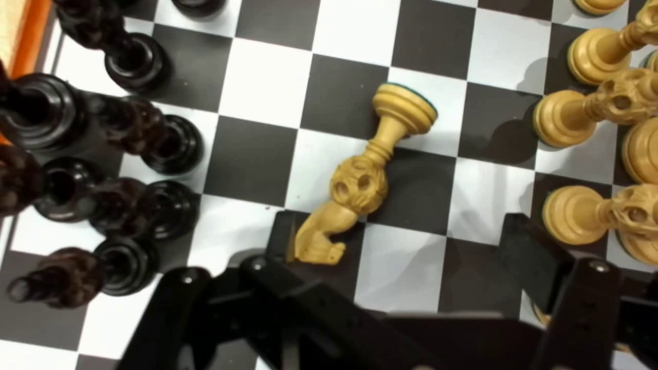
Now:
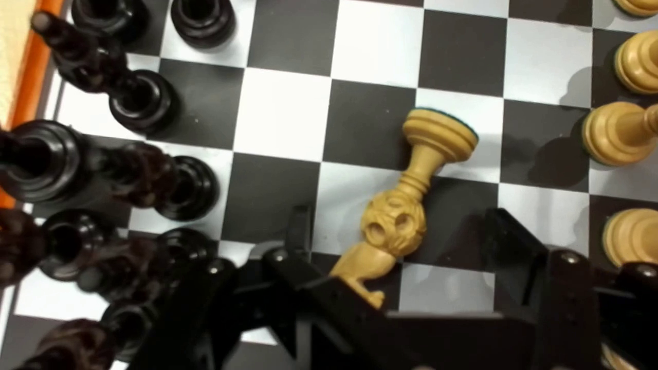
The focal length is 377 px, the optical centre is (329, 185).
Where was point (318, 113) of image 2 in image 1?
[298, 84]
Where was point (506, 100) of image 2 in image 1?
[469, 83]
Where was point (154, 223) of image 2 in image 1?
[143, 174]
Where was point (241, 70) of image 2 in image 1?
[230, 39]
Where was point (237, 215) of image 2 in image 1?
[218, 172]
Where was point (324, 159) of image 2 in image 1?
[301, 126]
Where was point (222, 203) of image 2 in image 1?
[205, 161]
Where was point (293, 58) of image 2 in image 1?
[278, 32]
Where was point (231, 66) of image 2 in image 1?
[220, 35]
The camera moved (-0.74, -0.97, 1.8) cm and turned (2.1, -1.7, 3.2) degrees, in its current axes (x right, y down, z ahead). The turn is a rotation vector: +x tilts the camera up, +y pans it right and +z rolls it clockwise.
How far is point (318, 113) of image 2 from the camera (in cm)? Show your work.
Match in image 1: (298, 84)
Lens distortion: small
With the camera's turn undone = (298, 84) rotated by (-2.1, 1.7, -3.2) degrees = (304, 100)
Parallax in x = 304 - 318 = -14 px
Pixels from centre = 304 - 329 = -25 px
Depth = (focal length * move right - pixels from centre * move ahead) / parallax = (377 * (-0.74) - (-25) * 1.8) / (-14) = (-278.98 - (-45)) / (-14) = -233.98 / (-14) = 16.7 cm
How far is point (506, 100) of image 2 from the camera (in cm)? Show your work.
Match in image 1: (469, 83)
Lens distortion: small
With the camera's turn undone = (469, 83) rotated by (-2.1, 1.7, -3.2) degrees = (475, 89)
Parallax in x = 475 - 506 = -31 px
Pixels from centre = 475 - 329 = 146 px
Depth = (focal length * move right - pixels from centre * move ahead) / parallax = (377 * (-0.74) - 146 * 1.8) / (-31) = (-278.98 - 262.8) / (-31) = -541.78 / (-31) = 17.5 cm
